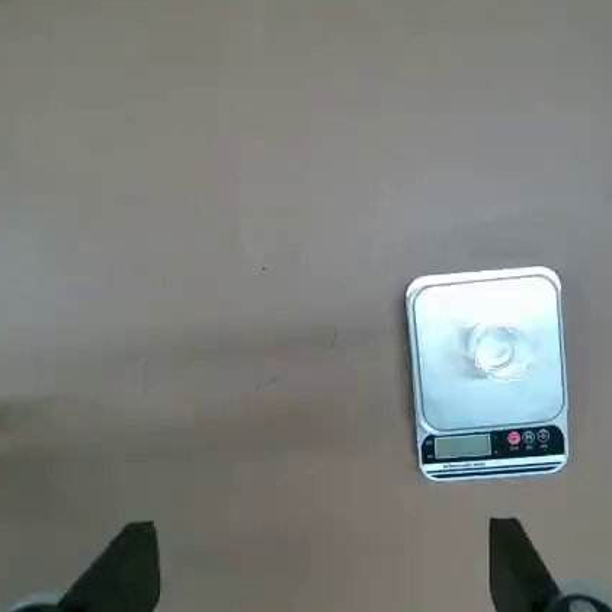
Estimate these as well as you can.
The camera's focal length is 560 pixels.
Is the white electronic scale at (487, 372) located at the right of the gripper, in this picture? (Y/N)
Answer: Y
How far away along the pointing direction is the white electronic scale at (487, 372) from the gripper fingertips? A rough figure will do. Use a full sentence.
Answer: Along the tool axis, the white electronic scale at (487, 372) sits beyond the tool tip by 0.37 m.
